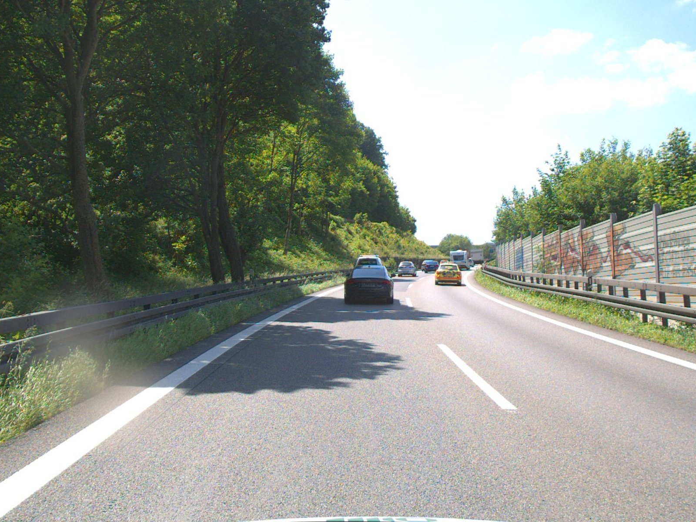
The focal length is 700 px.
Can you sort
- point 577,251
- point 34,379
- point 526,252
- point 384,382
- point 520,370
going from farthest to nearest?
point 526,252 > point 577,251 > point 520,370 > point 384,382 > point 34,379

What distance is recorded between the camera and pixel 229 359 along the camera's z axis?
36.4 feet

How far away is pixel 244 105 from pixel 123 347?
76.7 feet

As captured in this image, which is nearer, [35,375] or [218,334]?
[35,375]

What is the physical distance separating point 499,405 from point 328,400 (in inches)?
74.4

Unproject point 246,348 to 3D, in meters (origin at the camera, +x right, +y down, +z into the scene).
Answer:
(-1.79, 1.48, 12.42)

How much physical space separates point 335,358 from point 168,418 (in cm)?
486

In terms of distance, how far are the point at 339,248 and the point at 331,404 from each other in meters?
71.9

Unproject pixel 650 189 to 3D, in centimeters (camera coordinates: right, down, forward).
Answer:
(1177, -266, 2739)

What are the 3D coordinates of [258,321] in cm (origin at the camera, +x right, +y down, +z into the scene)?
(-232, 150, 1815)

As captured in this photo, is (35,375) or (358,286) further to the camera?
(358,286)

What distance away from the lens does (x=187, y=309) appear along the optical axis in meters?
15.4

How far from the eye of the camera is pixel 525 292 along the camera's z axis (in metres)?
32.5

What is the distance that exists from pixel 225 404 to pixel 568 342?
9082mm

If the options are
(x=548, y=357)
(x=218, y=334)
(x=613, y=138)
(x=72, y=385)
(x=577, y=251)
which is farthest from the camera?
(x=613, y=138)

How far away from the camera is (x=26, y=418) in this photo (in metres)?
6.43

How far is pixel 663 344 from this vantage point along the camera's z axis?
48.0 ft

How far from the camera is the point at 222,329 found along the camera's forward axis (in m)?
15.7

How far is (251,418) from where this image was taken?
690cm

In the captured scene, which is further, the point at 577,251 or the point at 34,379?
the point at 577,251

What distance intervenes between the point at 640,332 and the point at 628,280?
3099 mm

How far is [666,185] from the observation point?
26784 mm

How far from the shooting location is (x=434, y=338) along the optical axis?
14.8m
